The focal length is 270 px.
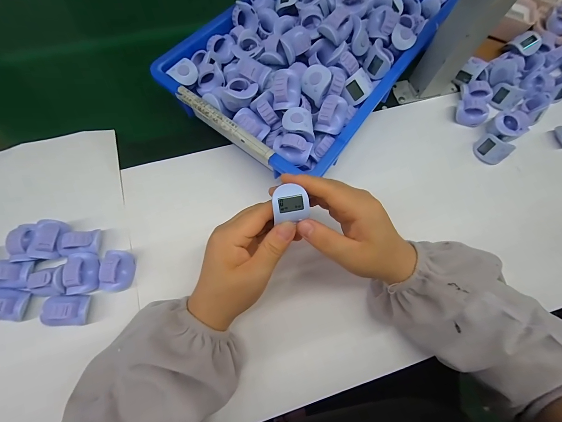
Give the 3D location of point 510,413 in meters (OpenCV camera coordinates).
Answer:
(0.220, 0.194, 0.256)

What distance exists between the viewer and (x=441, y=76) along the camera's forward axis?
1.194 ft

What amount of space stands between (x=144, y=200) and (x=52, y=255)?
0.108 meters

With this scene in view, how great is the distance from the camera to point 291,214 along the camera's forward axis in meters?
0.224

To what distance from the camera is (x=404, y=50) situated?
0.326 meters

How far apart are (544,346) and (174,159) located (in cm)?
44.8

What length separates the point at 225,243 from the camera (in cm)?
21.7

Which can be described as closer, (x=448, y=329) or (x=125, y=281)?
(x=448, y=329)

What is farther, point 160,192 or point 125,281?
point 160,192

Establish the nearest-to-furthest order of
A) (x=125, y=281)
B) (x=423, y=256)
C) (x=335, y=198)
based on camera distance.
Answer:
(x=335, y=198), (x=423, y=256), (x=125, y=281)

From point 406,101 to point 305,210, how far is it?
286 mm

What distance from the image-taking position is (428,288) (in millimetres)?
231

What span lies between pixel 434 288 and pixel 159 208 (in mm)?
323

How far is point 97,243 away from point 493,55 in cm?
63.1

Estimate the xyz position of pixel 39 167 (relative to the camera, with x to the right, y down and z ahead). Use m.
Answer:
(-0.311, -0.056, 0.344)

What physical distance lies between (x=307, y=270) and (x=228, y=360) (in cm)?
12.4

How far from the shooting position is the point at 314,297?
30.9 cm

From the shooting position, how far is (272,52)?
31.6cm

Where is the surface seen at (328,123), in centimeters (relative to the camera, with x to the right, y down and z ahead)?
(5.1, -9.4, 28.7)

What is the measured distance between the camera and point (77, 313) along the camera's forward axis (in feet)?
0.869

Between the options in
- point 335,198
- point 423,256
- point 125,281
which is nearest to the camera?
point 335,198

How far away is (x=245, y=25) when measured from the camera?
36.5 centimetres

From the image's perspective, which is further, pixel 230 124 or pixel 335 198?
pixel 230 124
